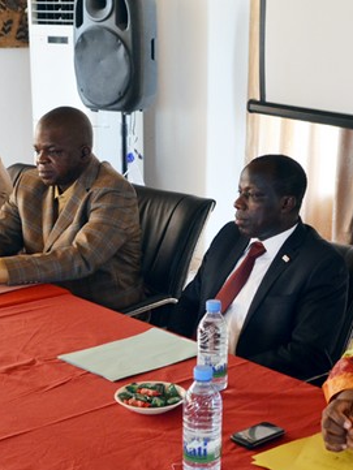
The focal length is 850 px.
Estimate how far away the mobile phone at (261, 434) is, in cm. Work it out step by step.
Edge pixels: (236, 444), (280, 427)
Physical span across the view ~ 8.5 cm
Span in pixels = sqrt((280 - 236)**2 + (444 - 427)**2) = 47 px
Depth = focal length * physical span / span in pixels = 850 * 8.5 / 47 = 153.7 cm
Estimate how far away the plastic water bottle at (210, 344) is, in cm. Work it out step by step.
Edge pixels: (218, 300), (218, 389)
Physical span across the view ~ 19.2 cm
Span in pixels = 389 - 300 = 89 px
Depth = focal length * physical span / span in pixels = 850 * 19.2 / 89 = 183.4 cm
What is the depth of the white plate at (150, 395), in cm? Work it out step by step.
Edge pixels: (114, 397), (185, 397)
Physical span across the view ~ 13.5 cm
Span in pixels = 185 - 114 = 71 px
Depth = focal length * physical span / span in pixels = 850 * 13.5 / 71 = 161.6 cm
